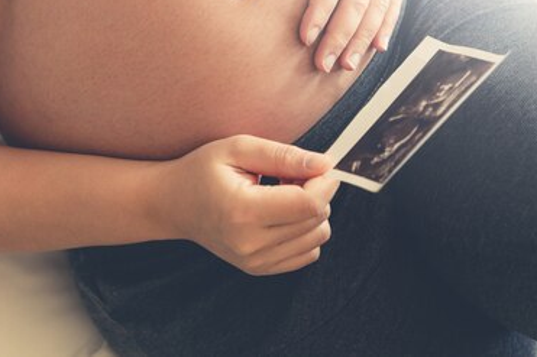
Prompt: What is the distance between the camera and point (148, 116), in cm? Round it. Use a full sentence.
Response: In camera coordinates, point (148, 116) has a depth of 64 centimetres.

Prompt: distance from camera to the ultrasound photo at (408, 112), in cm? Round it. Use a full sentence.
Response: The ultrasound photo at (408, 112) has a depth from the camera of 61 centimetres.

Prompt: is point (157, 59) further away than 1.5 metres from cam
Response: No.

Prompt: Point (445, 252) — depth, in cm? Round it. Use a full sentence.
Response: The distance from the camera to point (445, 252) is 62 centimetres.

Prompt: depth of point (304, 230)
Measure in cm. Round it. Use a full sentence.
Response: In camera coordinates, point (304, 230) has a depth of 59 centimetres.

